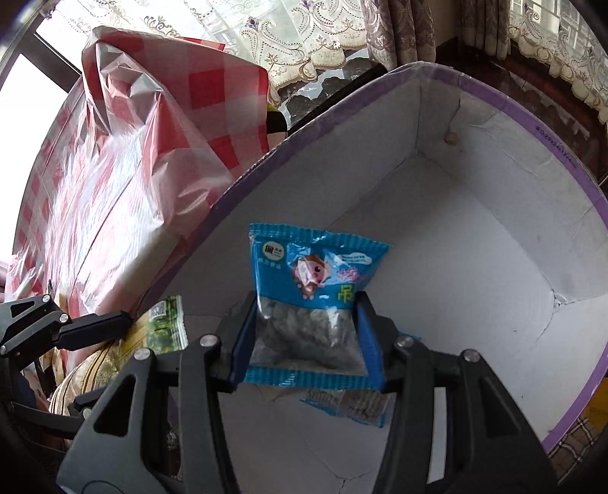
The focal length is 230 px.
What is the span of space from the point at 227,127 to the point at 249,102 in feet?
0.178

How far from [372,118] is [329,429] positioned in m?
0.269

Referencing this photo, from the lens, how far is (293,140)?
136 millimetres

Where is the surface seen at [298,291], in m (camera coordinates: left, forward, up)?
(0.004, 0.111, -0.026)

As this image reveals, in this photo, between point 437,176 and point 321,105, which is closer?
point 437,176

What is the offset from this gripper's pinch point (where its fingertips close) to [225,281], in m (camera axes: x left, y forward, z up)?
(0.074, 0.067, -0.003)

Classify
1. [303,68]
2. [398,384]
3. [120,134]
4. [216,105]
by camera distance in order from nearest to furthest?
[398,384]
[120,134]
[216,105]
[303,68]

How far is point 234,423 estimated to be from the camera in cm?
14.3

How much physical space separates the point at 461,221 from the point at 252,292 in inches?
7.59

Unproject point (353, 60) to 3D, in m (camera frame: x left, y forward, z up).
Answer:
(-0.213, 0.837, 0.809)

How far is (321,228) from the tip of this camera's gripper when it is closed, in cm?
10.9

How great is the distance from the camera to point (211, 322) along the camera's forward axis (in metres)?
0.211

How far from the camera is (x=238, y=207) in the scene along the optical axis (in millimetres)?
150

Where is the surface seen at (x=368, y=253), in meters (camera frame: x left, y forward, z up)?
(-0.032, 0.121, -0.009)

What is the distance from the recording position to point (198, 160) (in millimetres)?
140

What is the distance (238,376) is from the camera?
7.0 centimetres

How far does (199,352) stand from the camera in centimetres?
6.8

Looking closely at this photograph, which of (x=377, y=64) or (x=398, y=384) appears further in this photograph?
(x=377, y=64)

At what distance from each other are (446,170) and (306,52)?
819 millimetres

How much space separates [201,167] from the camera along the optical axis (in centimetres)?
14.0

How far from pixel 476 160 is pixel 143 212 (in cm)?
26.4

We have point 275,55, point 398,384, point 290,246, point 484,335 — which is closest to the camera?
point 398,384

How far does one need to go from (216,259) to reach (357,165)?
137mm

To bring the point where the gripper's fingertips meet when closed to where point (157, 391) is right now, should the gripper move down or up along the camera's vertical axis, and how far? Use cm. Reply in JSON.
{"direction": "down", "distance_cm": 1.7}

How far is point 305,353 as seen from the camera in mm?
104

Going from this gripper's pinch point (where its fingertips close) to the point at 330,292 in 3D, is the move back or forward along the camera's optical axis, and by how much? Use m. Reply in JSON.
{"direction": "back", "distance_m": 0.020}

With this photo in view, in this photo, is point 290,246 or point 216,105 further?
point 216,105
